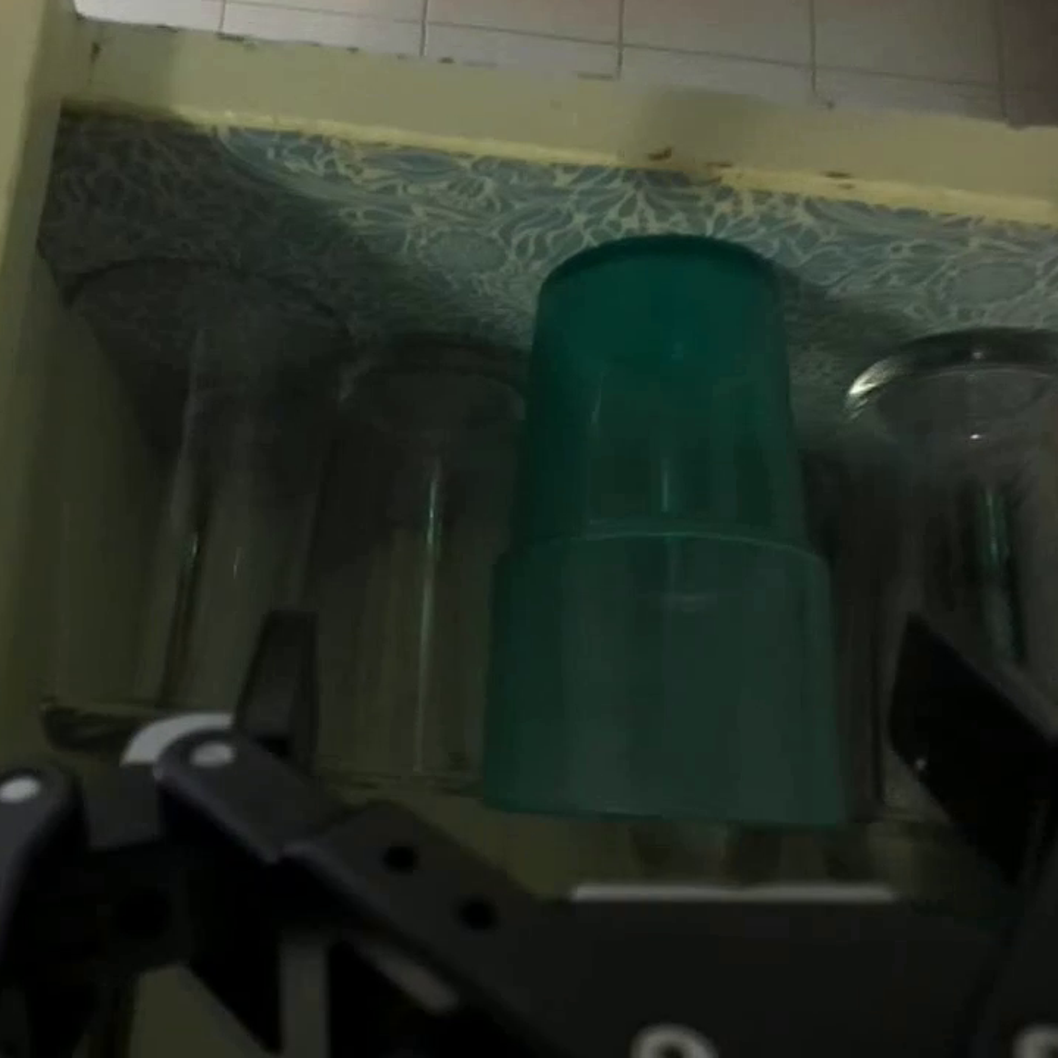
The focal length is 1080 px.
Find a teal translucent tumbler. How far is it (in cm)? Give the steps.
Pixel: (660, 673)
Edges: (515, 519), (806, 535)
Size in pixels = √((806 − 515)² + (535 − 519)²) = 291 px
Physical size ≈ 6.7 cm
Depth = focal length × physical size / size in pixels = 1080 × 6.7 / 291 = 24.9 cm
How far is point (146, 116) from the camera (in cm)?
23.9
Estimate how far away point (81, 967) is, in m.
0.113
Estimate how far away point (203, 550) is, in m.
0.317
